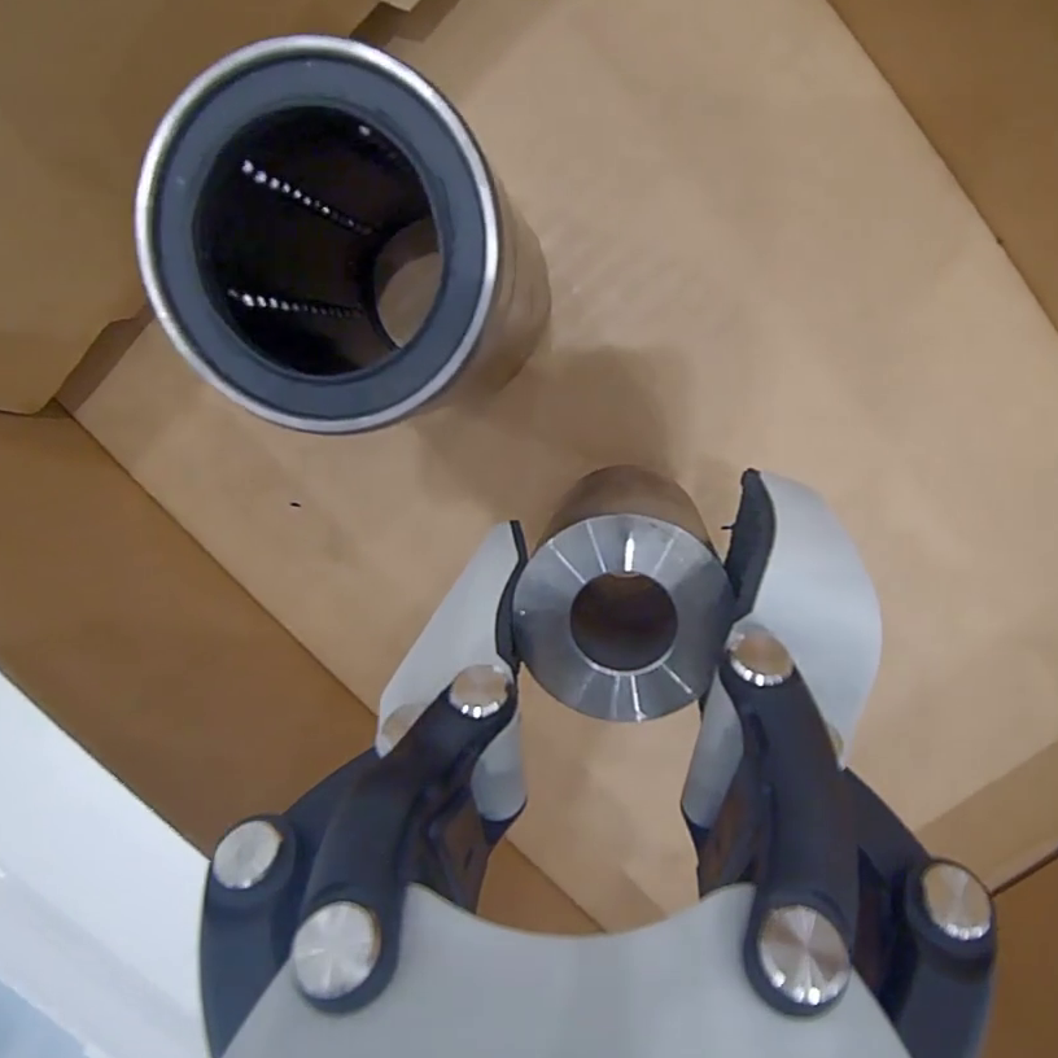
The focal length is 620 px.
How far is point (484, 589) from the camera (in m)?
0.108
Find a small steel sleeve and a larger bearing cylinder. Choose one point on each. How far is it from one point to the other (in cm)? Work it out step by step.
Small steel sleeve: at (620, 630), depth ≈ 10.9 cm
Larger bearing cylinder: at (319, 235), depth ≈ 11.1 cm
Offset in the image plane ≈ 8.9 cm
Depth offset = 11.1 - 10.9 = 0.2 cm
Straight-line distance = √(offset in the image plane² + depth offset²) = √(8.9² + 0.2²) = 8.9 cm
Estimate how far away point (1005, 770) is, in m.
0.171
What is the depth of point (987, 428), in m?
0.147
